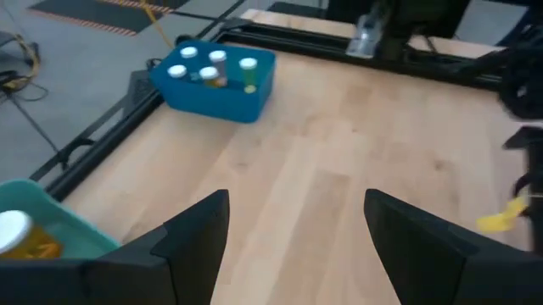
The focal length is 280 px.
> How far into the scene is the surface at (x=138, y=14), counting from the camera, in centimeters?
268.0 cm
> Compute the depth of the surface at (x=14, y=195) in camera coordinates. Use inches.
11.5 in
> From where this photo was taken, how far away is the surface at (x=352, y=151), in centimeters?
41.0 cm
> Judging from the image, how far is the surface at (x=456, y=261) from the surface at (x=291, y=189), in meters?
0.310 m
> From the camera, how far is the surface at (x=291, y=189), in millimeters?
369 mm
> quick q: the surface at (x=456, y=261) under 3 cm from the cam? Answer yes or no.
no
